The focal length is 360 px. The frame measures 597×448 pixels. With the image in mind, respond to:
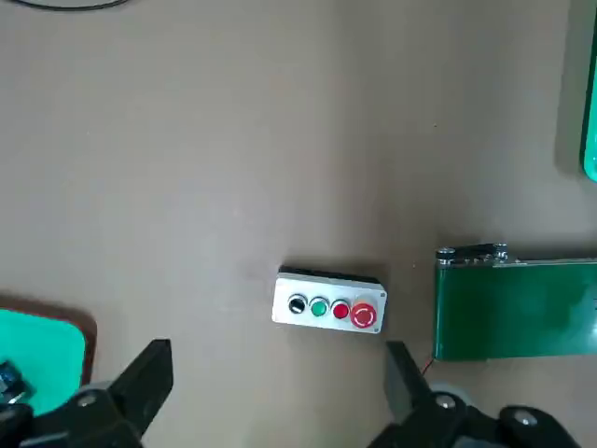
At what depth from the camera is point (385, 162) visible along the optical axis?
0.58 m

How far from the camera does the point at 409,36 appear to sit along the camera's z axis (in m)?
0.55

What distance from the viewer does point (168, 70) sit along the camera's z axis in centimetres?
55.3

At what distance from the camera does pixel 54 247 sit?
1.968ft

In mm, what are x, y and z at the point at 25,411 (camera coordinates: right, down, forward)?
(-72, 48, 95)

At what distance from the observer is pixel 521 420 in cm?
8.8

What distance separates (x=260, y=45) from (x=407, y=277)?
441mm

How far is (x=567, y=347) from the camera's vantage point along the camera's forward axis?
0.57m

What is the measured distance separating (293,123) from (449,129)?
0.25 m

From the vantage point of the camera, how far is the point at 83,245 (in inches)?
23.61

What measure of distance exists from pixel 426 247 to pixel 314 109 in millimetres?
292

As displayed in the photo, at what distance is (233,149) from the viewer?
57.5 centimetres

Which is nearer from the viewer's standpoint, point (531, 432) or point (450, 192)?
point (531, 432)

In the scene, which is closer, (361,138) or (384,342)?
(361,138)

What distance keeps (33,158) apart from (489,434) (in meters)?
0.70

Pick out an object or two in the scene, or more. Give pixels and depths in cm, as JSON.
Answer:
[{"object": "control box", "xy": [329, 305], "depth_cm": 54.6}]

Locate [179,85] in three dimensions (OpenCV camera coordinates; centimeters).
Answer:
(-18.6, -22.3, 55.7)

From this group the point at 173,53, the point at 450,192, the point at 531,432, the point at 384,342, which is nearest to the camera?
the point at 531,432
